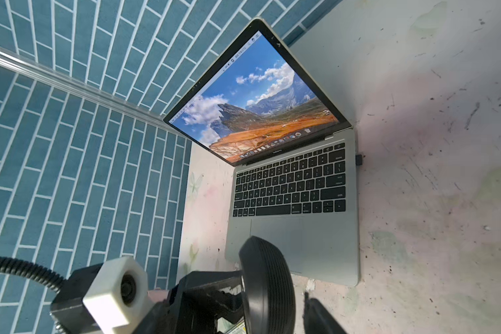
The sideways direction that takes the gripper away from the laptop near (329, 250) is left.
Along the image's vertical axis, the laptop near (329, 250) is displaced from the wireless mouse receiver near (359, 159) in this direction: down.
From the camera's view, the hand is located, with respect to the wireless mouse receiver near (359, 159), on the left.
